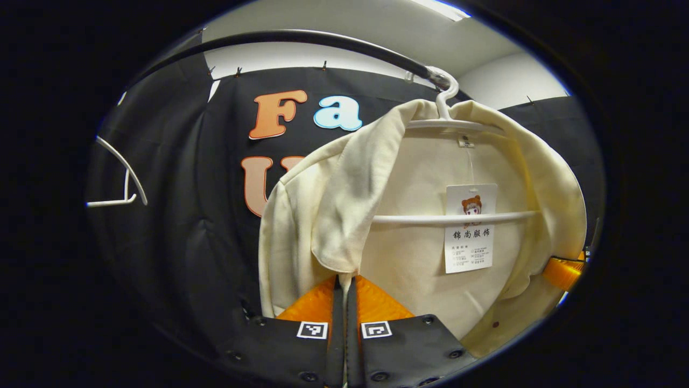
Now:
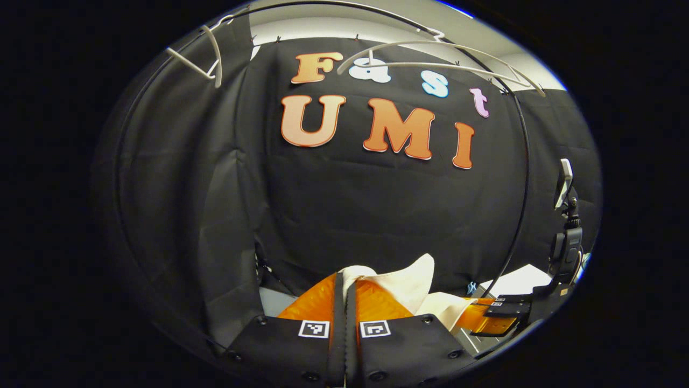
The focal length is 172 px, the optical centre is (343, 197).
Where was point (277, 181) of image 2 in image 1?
[250, 249]
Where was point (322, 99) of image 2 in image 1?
[284, 162]
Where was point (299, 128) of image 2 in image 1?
[263, 198]
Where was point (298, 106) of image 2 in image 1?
[259, 171]
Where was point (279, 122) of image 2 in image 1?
[241, 190]
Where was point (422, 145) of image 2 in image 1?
hidden
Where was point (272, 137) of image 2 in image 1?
[238, 202]
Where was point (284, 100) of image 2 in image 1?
[243, 162]
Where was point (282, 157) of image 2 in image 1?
[250, 227]
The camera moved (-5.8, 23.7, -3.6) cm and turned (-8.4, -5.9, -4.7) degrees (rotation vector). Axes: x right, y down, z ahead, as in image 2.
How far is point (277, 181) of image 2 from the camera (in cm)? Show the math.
Same point in image 1: (250, 249)
Lens distortion: too large to triangulate
Estimated depth ≈ 83.0 cm
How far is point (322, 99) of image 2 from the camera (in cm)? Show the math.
Same point in image 1: (284, 162)
Lens distortion: too large to triangulate
Estimated depth ≈ 70.3 cm
